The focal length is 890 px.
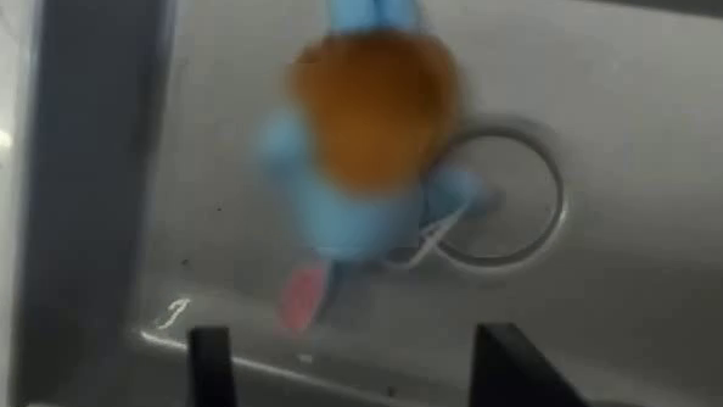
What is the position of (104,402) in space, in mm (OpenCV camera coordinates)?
(-80, 62, 266)

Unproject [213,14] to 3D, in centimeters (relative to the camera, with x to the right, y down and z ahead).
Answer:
(-4.5, -5.7, 27.1)

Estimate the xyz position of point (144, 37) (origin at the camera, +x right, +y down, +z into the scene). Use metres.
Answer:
(-0.065, -0.050, 0.265)

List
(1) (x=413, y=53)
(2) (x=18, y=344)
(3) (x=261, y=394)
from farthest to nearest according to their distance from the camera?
(3) (x=261, y=394) > (1) (x=413, y=53) > (2) (x=18, y=344)

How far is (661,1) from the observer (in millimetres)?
254

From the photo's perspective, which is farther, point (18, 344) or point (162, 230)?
point (162, 230)

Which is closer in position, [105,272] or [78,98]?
[78,98]

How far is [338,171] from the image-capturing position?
263 millimetres

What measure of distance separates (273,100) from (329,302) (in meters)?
0.066

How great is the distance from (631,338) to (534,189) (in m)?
0.052

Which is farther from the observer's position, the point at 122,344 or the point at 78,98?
the point at 122,344

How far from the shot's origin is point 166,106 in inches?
10.98

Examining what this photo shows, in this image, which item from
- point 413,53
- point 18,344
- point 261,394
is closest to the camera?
point 18,344

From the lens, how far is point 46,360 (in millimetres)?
246

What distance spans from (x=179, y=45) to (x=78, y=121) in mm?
48

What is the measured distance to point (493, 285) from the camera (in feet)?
0.905

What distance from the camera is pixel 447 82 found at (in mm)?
260

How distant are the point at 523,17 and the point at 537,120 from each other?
28mm

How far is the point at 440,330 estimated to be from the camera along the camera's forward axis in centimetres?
28.1

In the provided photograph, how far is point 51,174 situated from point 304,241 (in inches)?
3.33

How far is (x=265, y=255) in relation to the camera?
0.285m

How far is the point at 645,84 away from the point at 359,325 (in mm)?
106

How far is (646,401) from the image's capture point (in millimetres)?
274
